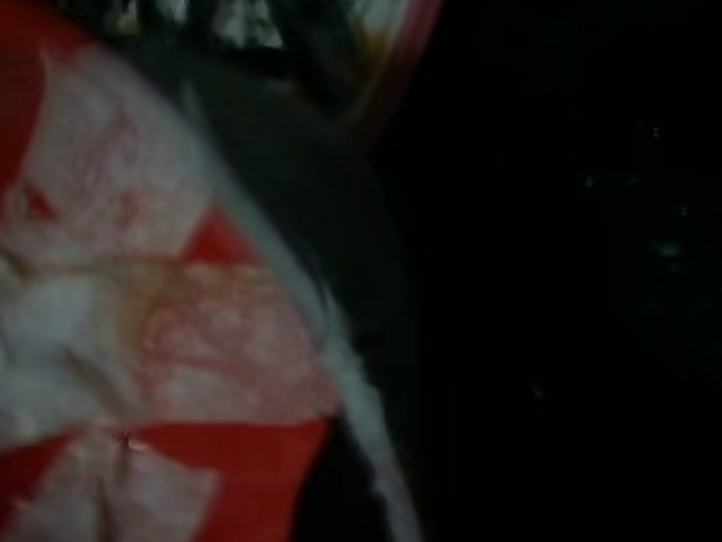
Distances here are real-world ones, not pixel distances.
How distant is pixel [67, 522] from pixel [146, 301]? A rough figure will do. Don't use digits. five centimetres
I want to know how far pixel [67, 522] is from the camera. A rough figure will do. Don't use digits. fourteen centimetres
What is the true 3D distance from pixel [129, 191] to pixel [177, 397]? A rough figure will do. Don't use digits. four centimetres
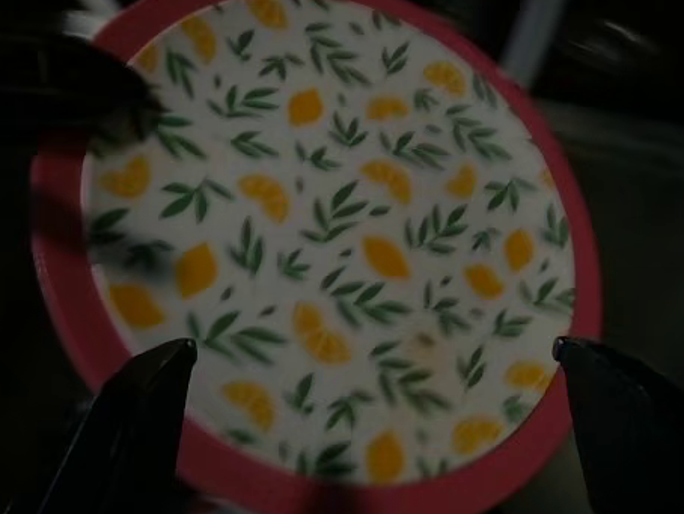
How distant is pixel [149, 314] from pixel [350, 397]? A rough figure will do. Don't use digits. six centimetres
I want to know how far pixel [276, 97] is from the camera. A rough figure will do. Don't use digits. twenty-three centimetres
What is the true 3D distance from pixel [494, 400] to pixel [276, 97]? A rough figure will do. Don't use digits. fourteen centimetres
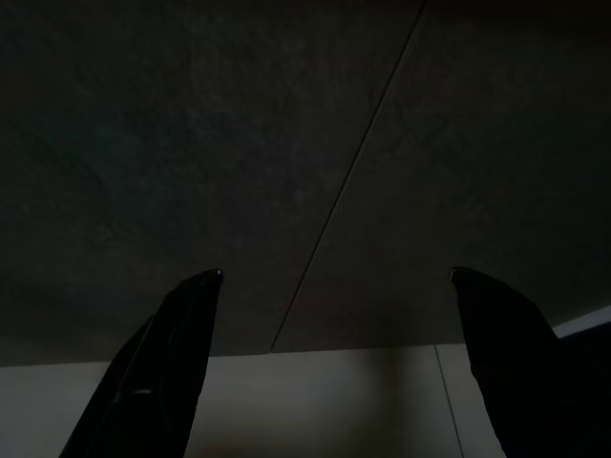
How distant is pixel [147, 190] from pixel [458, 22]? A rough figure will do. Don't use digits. twenty-four centimetres
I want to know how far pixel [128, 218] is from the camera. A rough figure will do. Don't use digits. thirty-two centimetres
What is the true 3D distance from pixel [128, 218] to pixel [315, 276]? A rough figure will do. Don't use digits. twenty-one centimetres
